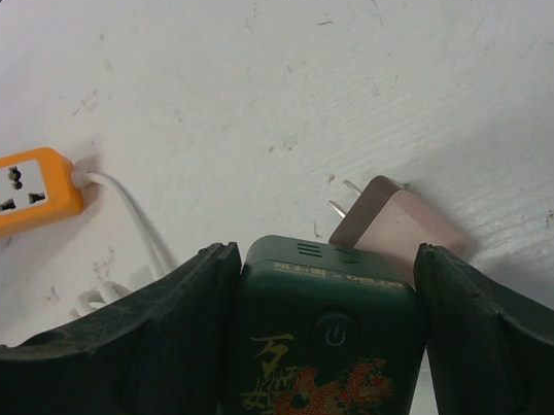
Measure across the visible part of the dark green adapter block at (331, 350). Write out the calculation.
Actual size: about 5.3 cm
Endpoints: (229, 338), (421, 362)
Apparent size = sqrt((421 - 229)^2 + (362 - 338)^2) = 193 px
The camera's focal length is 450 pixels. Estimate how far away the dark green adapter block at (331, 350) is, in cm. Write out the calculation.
Distance from the camera = focal length * actual size / apparent size = 450 * 5.3 / 193 = 12.4 cm
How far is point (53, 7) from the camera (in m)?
0.427
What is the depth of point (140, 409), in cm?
7.4
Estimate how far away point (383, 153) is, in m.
0.221
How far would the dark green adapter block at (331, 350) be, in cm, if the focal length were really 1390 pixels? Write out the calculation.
Distance from the camera = focal length * actual size / apparent size = 1390 * 5.3 / 193 = 38.2 cm
